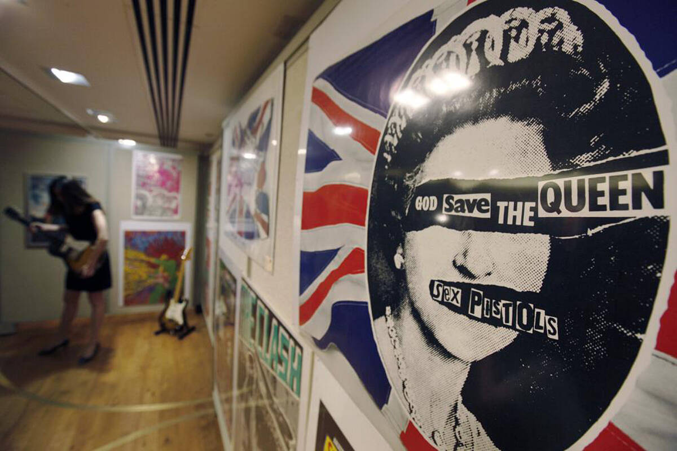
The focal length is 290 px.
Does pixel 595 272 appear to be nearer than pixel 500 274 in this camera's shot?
Yes

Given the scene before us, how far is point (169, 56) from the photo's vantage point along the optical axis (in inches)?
56.5

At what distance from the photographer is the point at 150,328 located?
3.68 meters

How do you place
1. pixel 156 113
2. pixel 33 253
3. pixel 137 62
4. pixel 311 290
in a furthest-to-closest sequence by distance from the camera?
pixel 33 253, pixel 156 113, pixel 137 62, pixel 311 290

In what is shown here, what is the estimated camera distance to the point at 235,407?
5.72ft

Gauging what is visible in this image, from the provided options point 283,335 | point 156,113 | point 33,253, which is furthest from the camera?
point 33,253

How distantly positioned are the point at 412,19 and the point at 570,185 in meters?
0.38

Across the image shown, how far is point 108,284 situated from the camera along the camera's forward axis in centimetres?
292

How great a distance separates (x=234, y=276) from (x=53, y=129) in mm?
3002

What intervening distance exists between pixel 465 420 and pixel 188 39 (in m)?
1.61

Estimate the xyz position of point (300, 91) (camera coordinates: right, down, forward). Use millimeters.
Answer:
(-128, -450, 979)

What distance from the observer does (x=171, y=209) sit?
13.4ft

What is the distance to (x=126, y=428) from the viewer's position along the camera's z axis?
2.13 metres

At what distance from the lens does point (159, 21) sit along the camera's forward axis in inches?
45.5

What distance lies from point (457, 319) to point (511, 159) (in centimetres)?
20

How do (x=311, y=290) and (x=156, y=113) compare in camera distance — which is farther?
(x=156, y=113)

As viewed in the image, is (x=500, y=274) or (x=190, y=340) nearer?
(x=500, y=274)

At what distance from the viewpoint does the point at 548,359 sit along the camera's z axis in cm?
28

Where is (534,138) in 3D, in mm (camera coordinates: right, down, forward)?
(202, -90, 301)

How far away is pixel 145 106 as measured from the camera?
2316 mm

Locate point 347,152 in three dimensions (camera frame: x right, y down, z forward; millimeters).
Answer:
(19, -159, 636)

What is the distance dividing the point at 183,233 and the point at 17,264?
1.72m

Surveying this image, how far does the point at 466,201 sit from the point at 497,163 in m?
0.06
